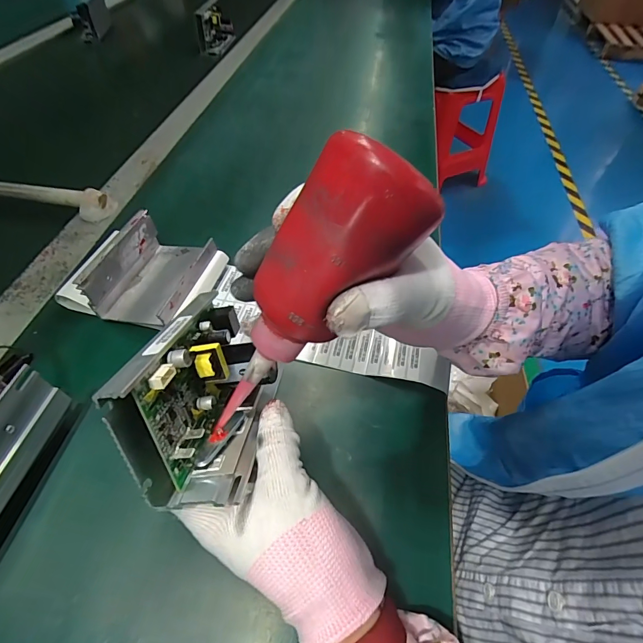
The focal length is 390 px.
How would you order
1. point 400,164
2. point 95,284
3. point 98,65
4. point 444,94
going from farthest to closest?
point 444,94
point 98,65
point 95,284
point 400,164

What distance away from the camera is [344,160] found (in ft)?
0.53

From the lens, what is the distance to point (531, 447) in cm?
31.4

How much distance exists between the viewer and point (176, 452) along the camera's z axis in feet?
0.69

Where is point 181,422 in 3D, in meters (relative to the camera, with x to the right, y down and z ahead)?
(-0.080, 0.057, 0.222)

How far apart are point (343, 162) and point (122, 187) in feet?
1.55

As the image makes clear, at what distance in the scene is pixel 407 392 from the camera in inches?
13.49

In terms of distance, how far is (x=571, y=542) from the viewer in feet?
0.85

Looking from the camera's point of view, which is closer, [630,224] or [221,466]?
[221,466]

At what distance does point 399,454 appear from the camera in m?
0.31

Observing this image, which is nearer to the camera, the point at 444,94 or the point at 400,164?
the point at 400,164

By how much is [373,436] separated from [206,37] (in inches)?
39.53

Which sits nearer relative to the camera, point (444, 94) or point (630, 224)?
point (630, 224)

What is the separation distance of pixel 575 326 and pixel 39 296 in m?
0.50

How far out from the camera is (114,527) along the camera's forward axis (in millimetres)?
270

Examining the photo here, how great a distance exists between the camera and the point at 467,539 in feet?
1.19

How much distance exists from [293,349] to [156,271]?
10.71 inches

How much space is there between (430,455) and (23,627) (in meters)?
0.29

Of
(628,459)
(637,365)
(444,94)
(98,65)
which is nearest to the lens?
(628,459)

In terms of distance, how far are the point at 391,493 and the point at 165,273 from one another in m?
0.31

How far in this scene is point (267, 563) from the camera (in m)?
0.19

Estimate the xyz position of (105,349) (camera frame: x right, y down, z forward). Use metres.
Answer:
(-0.202, 0.026, 0.363)

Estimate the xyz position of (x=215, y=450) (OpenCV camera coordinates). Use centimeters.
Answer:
(-6.3, 7.6, 23.1)
